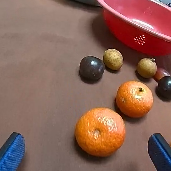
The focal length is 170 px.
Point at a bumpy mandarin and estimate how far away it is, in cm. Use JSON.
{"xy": [99, 131], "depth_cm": 12.2}
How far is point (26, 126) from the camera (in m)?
0.145
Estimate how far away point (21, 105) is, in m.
0.158
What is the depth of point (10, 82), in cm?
17.2
